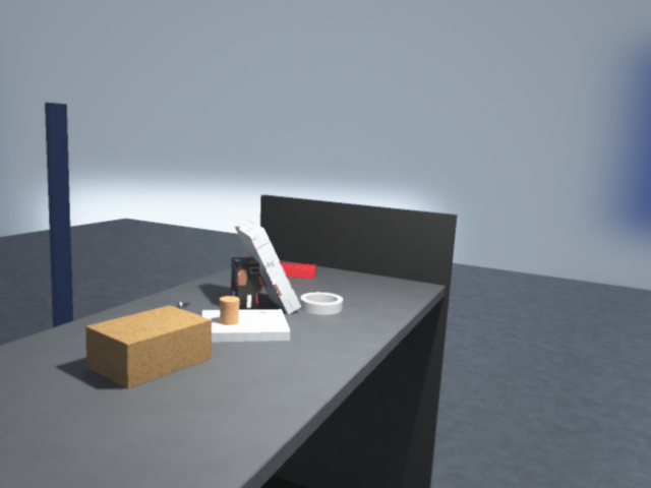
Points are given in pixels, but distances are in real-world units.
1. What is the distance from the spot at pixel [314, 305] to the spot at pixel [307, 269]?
0.32m.
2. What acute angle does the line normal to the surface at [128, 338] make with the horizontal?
89°.
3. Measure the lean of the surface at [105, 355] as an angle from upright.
0°.
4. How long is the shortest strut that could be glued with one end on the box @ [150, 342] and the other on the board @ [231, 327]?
0.04m.
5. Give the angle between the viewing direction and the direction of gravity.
79°.
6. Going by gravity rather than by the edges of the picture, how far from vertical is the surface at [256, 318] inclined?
88°.
